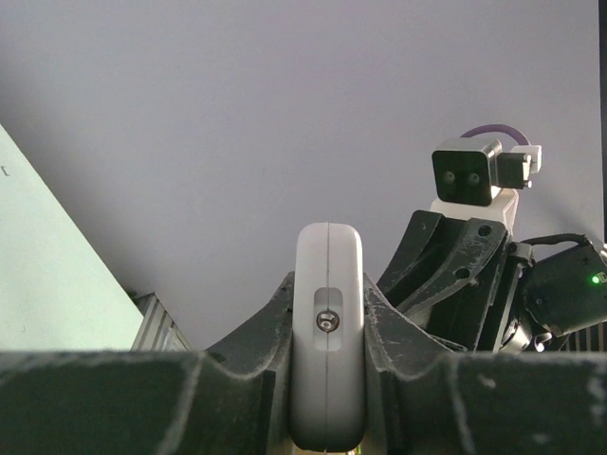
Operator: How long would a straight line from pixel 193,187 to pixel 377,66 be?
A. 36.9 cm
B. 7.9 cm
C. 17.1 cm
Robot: A
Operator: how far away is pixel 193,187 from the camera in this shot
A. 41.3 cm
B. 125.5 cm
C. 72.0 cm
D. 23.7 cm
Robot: C
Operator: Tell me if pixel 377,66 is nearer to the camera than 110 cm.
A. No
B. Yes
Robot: B
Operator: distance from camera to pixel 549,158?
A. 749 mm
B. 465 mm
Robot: A
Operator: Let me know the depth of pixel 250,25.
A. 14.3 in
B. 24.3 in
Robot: B
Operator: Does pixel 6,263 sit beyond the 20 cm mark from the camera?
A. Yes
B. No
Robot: A
